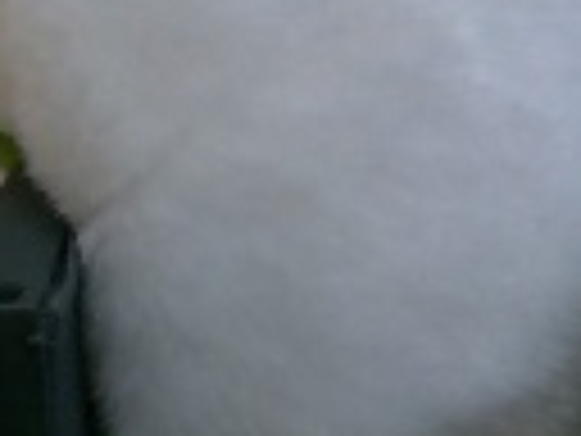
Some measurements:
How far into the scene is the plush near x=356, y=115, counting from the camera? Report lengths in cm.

The range from the camera to the plush near x=356, y=115 is 7.3cm.

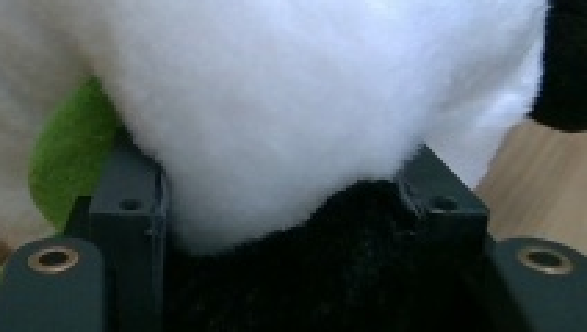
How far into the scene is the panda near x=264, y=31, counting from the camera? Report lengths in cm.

The range from the camera to the panda near x=264, y=31 is 7.9cm.

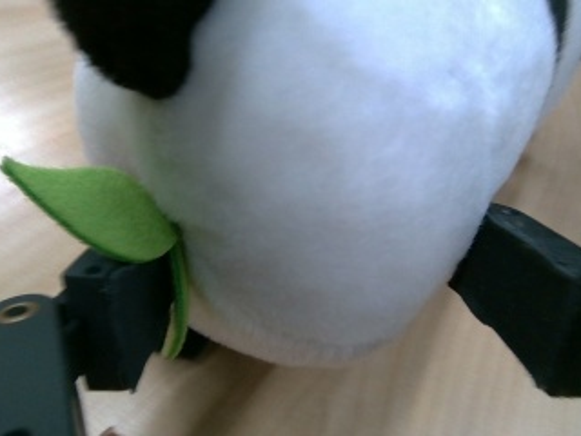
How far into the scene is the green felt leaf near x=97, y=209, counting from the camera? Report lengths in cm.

The range from the camera to the green felt leaf near x=97, y=209 is 6.5cm.

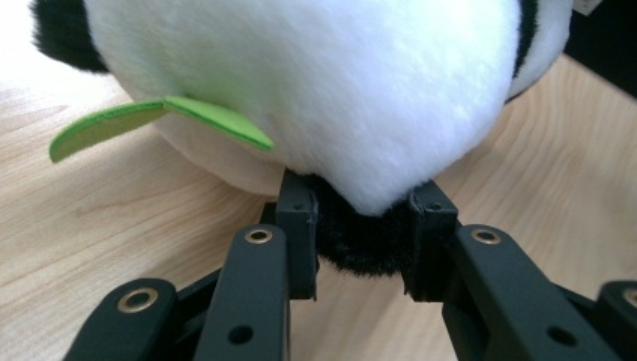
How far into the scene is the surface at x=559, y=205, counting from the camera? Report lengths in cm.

The range from the camera to the surface at x=559, y=205 is 23.1cm.

